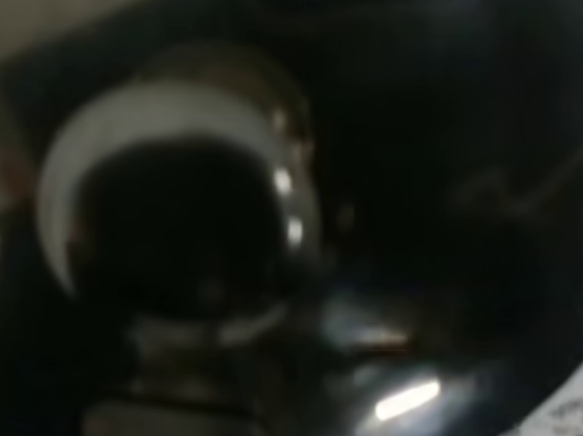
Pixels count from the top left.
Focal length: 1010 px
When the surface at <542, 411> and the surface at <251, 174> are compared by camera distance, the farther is the surface at <542, 411>.
